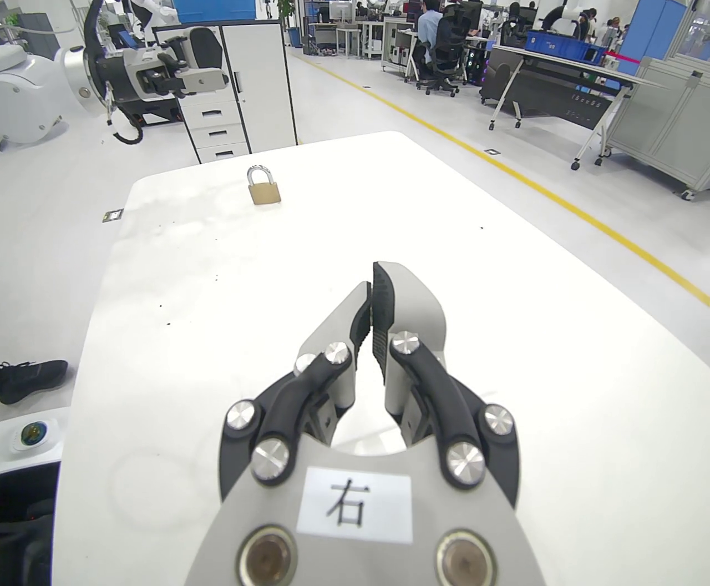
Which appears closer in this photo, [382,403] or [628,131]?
[382,403]

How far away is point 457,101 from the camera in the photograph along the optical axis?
3528mm

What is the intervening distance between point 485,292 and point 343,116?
11.383 ft

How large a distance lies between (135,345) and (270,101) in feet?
6.976

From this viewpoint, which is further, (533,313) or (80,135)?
(80,135)

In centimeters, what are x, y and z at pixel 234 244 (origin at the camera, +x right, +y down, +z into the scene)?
(-17.6, -4.9, 37.1)

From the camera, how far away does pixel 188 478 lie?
18.6 centimetres

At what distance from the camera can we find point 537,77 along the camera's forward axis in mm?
2457

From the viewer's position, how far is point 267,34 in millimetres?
1607

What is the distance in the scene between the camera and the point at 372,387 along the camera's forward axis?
228 millimetres

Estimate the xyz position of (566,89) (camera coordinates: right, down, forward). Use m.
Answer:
(1.911, -1.757, 2.280)

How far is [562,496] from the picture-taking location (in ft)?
0.552

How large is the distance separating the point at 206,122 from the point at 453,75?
144.25 inches

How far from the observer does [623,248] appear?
58.46 inches

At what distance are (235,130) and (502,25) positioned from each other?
355.1cm

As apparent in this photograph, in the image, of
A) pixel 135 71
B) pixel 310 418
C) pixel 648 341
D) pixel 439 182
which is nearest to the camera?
pixel 310 418

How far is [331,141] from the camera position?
2.021 feet

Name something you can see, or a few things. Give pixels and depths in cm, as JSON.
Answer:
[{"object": "lock", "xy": [263, 188], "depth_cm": 42.5}]
